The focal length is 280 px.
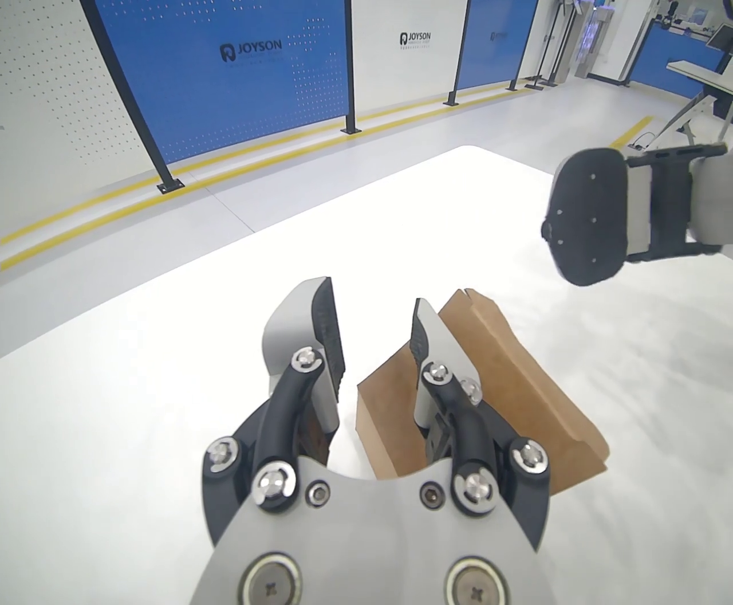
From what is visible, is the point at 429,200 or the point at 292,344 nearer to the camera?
the point at 292,344

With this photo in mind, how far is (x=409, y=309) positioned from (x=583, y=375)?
0.18 meters

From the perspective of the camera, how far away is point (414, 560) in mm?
49

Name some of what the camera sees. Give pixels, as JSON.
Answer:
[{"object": "carton", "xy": [516, 395]}]

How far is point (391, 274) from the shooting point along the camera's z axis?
0.35 meters

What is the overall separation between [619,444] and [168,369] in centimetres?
41.3

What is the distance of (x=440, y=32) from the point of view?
2327mm

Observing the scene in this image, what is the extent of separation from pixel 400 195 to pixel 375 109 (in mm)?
2528

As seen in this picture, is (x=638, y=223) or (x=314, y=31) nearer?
(x=638, y=223)

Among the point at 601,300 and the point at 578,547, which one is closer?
the point at 578,547

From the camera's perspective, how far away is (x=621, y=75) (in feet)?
13.65

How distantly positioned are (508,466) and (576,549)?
200mm

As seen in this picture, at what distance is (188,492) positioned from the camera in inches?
7.62

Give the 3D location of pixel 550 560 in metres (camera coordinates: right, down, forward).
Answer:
(0.120, 0.175, 0.170)

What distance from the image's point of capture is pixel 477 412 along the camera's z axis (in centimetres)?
7.3

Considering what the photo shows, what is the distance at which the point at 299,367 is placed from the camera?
0.08 m

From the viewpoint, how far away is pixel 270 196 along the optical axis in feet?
5.56

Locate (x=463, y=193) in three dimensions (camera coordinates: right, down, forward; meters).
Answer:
(0.157, -0.191, 0.477)
